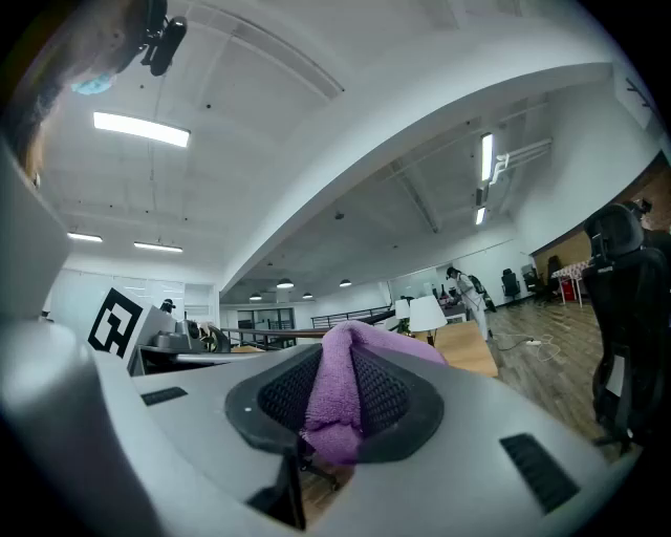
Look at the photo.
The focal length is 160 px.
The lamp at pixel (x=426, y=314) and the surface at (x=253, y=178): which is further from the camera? The surface at (x=253, y=178).
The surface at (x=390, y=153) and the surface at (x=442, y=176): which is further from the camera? The surface at (x=442, y=176).
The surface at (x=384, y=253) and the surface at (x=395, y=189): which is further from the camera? The surface at (x=384, y=253).
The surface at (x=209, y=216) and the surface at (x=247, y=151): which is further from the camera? The surface at (x=209, y=216).
